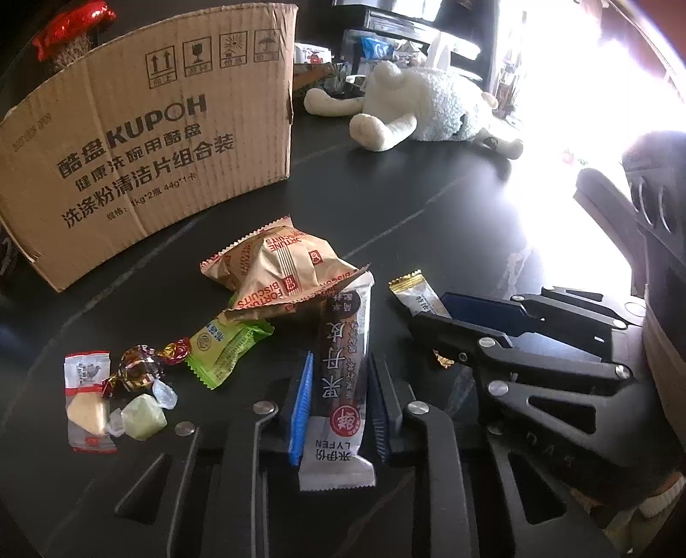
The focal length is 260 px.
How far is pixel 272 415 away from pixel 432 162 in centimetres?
30.2

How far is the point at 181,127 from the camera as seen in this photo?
0.117m

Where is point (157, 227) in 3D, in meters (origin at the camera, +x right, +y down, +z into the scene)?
(-0.138, -0.049, 0.161)

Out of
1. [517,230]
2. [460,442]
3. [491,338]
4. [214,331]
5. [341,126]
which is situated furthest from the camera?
[341,126]

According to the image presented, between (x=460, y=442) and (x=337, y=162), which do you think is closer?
(x=460, y=442)

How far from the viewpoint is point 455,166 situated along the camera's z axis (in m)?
0.274

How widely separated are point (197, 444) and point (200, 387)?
62mm

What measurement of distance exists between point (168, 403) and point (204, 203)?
0.144 meters

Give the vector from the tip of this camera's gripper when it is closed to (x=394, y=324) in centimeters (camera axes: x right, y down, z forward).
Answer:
(3.2, -1.6, 1.7)

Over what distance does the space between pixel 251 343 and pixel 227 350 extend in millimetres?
13

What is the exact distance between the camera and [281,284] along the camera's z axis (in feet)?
0.373

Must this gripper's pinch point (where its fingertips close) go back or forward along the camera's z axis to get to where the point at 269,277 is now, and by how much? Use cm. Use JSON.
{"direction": "back", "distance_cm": 1.9}

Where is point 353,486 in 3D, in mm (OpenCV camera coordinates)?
(6, 85, 92)

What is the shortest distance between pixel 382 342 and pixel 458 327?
0.147 ft

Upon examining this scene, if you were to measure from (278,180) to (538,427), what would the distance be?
230mm

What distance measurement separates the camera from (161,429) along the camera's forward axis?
9.7 cm

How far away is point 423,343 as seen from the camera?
13.1 cm

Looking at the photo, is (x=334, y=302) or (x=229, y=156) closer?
(x=334, y=302)

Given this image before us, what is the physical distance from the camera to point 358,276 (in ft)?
0.428

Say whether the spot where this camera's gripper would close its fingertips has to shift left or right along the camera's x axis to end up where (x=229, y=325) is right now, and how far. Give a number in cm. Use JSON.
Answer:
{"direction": "left", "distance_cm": 5.5}

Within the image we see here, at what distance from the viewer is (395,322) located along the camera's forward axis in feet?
0.488

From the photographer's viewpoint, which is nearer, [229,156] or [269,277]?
[269,277]

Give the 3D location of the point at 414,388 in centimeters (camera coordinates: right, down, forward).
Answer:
(3.9, 5.1, 12.8)

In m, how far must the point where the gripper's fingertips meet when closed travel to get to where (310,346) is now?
0.017

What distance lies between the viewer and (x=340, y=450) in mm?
96

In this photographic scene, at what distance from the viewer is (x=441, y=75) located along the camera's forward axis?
0.238m

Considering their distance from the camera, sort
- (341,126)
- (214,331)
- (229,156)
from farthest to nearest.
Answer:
(341,126) > (229,156) > (214,331)
